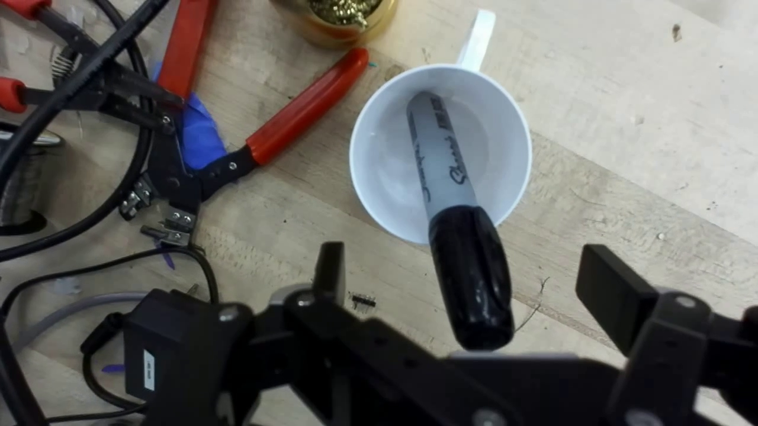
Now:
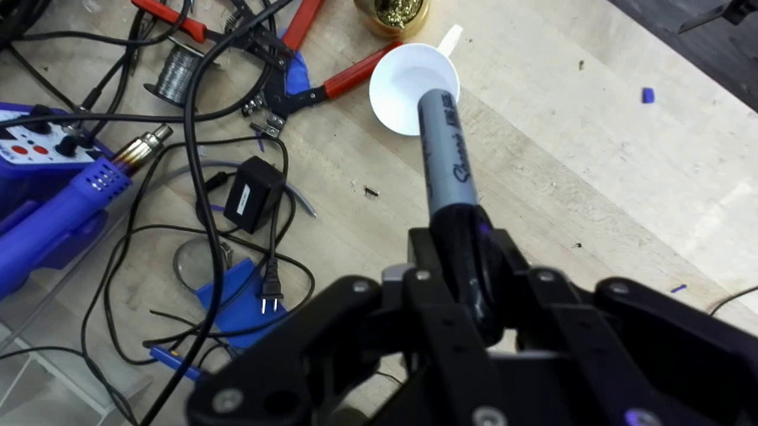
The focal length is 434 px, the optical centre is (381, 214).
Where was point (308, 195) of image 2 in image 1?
hidden
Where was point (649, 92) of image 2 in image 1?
out of view
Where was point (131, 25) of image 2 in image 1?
out of view
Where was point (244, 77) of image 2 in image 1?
[115, 154]
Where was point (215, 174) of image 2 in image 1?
[102, 321]
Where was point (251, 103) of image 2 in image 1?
[132, 197]
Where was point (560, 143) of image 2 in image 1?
[661, 168]
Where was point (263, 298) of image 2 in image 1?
out of view
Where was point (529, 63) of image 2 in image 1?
[586, 45]
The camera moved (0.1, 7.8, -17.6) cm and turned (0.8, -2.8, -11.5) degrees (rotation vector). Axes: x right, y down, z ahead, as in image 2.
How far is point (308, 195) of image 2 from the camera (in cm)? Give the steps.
Match in image 1: hidden, so can't triangulate
Estimated depth ~ 45.8 cm
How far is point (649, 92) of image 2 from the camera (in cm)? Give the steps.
Match in image 1: out of view, so can't triangulate
Estimated depth ~ 39.5 cm
